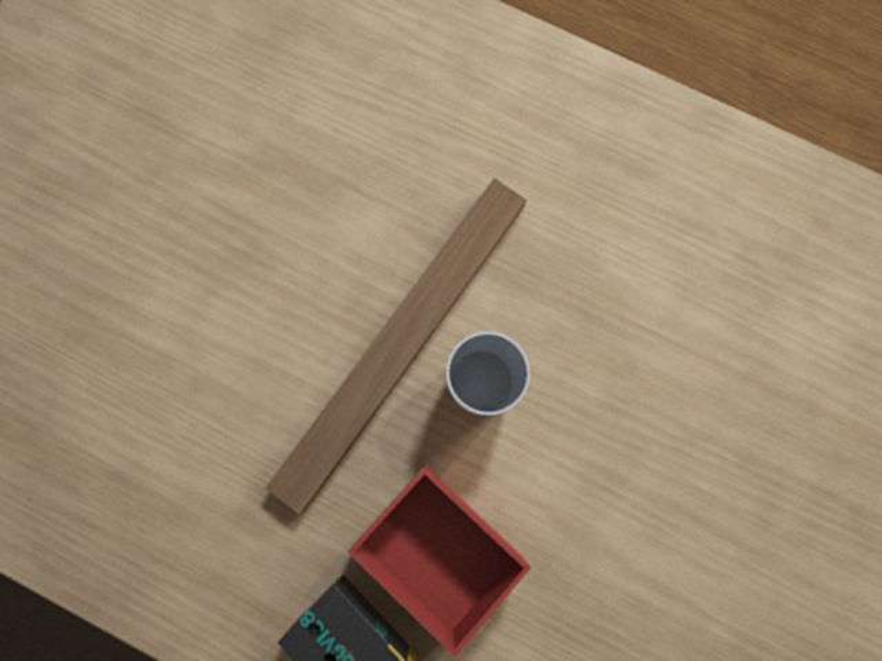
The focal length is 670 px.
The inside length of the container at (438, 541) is 88 mm.
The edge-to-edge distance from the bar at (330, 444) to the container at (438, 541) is 43 mm.
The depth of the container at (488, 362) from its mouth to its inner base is 63 mm.
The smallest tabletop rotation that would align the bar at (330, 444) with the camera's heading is 34 degrees.
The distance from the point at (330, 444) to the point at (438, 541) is 105 mm.
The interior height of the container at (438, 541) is 47 mm.
